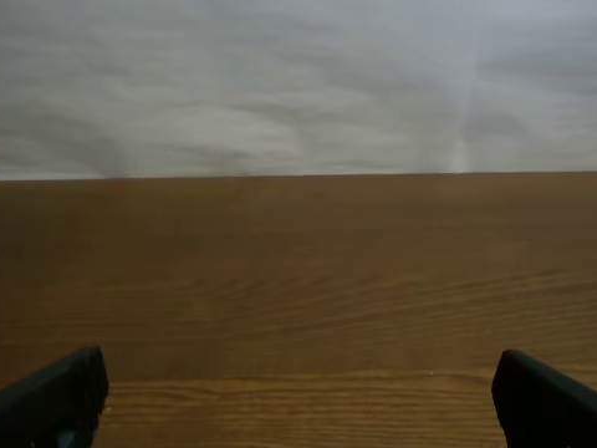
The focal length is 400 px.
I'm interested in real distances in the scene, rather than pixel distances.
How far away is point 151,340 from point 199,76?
0.383 meters

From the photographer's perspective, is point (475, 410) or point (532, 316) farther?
point (532, 316)

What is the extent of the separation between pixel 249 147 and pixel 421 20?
0.977 ft

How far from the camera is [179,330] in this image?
0.350 metres

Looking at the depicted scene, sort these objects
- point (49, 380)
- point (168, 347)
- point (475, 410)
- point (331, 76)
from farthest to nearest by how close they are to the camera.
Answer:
point (331, 76) → point (168, 347) → point (475, 410) → point (49, 380)

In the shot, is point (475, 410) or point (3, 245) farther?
point (3, 245)

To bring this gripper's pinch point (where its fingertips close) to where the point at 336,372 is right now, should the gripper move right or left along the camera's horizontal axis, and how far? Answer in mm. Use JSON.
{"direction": "right", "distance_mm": 30}

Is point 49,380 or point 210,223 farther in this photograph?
point 210,223

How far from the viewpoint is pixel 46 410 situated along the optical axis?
0.256ft

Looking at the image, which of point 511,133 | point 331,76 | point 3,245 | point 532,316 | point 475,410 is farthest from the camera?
point 511,133

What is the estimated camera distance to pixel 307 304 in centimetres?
38.0

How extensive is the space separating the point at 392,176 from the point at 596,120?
0.318 meters

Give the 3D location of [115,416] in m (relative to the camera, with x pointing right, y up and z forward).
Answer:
(-0.129, -0.135, 0.280)

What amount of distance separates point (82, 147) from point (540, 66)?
0.682 m

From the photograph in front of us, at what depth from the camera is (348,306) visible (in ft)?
1.240

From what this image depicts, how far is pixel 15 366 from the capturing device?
1.039 feet

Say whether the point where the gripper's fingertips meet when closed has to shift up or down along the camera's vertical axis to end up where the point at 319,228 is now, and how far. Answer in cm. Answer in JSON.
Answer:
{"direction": "up", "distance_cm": 3.1}

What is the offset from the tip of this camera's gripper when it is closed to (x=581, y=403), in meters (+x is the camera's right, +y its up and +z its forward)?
(0.049, 0.005, -0.028)

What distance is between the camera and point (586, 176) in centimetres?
63.5

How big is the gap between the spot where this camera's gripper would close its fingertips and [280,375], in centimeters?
22.9

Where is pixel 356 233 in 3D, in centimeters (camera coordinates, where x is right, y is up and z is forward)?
(7.0, -1.1, 49.0)

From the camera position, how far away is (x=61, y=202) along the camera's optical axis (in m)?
0.560

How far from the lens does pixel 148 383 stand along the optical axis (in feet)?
0.993

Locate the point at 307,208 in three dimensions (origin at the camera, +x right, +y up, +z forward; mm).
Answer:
(13, 21, 546)

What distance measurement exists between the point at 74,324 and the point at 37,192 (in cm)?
32.6

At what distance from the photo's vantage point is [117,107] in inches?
22.94
